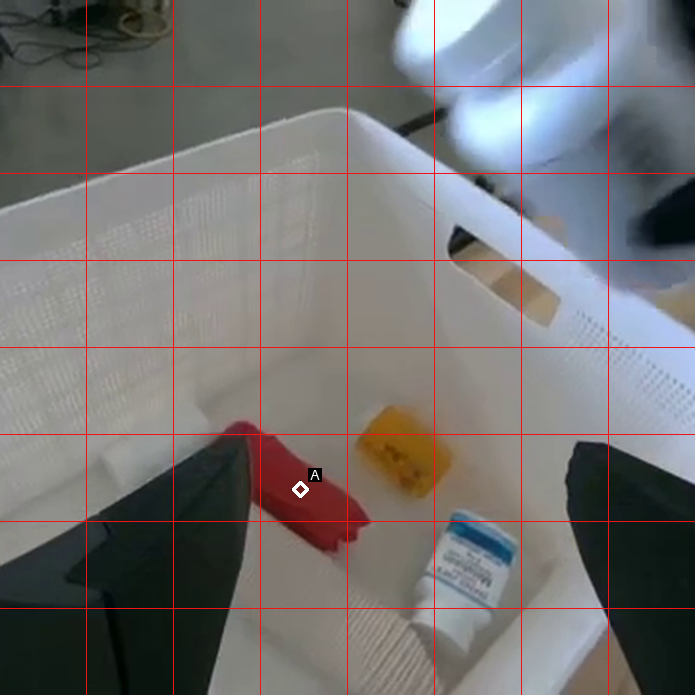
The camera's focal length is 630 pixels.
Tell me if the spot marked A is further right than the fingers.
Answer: No
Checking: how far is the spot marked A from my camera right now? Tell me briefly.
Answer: Approximately 15.9 inches.
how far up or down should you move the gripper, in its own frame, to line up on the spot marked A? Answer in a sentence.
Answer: It's 6.5 inches down.
